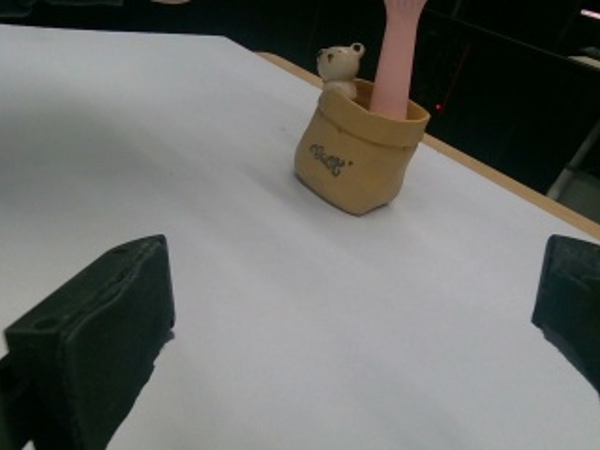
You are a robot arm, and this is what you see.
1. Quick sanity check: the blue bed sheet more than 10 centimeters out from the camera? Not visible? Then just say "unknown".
unknown
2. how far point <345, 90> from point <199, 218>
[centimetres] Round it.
13
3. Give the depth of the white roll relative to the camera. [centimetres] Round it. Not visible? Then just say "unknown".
unknown
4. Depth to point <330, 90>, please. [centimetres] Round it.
27
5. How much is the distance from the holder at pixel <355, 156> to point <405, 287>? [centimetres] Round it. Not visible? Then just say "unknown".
9
